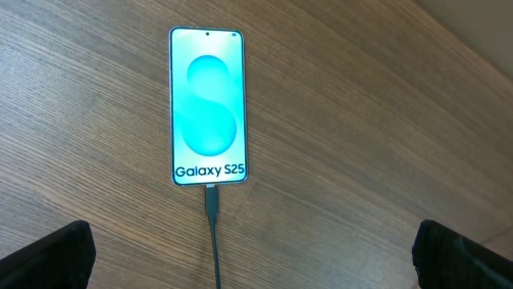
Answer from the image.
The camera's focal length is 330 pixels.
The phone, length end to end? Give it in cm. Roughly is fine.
I'd put the phone at 15 cm.
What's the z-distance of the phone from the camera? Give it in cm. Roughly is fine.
It's roughly 32 cm from the lens.
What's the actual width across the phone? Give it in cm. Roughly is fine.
Looks like 7 cm.
